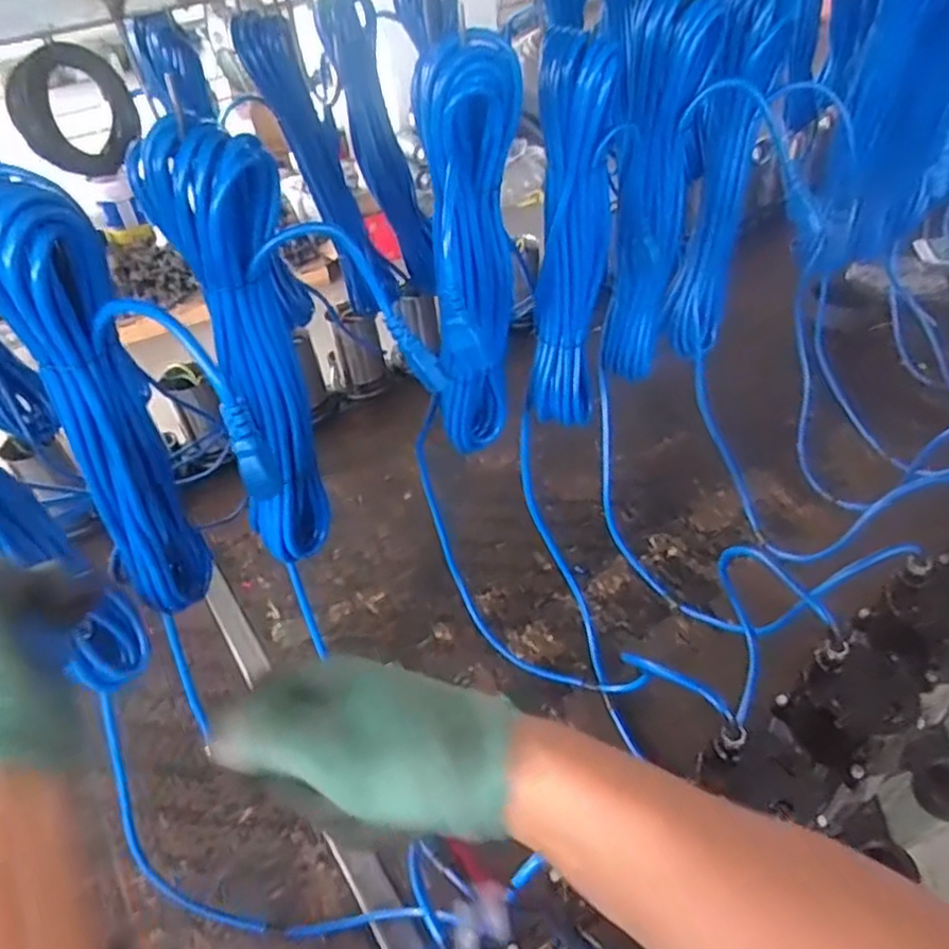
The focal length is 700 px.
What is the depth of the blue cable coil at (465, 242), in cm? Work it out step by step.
Edges: (471, 31), (471, 452)
True size: about 33.9 cm
Size in pixels = 452 - 31 = 421 px
Distance from the camera = focal length * true size / size in pixels = 700 * 33.9 / 421 = 56.4 cm
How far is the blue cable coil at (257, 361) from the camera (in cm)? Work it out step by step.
Edges: (169, 114), (322, 546)
True size: about 32.6 cm
Size in pixels = sqrt((322 - 169)^2 + (546 - 114)^2) = 458 px
Distance from the camera = focal length * true size / size in pixels = 700 * 32.6 / 458 = 49.8 cm
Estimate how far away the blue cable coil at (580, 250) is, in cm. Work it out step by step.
Edges: (582, 31), (570, 425)
True size: about 34.5 cm
Size in pixels = sqrt((582 - 570)^2 + (425 - 31)^2) = 394 px
Distance from the camera = focal length * true size / size in pixels = 700 * 34.5 / 394 = 61.3 cm
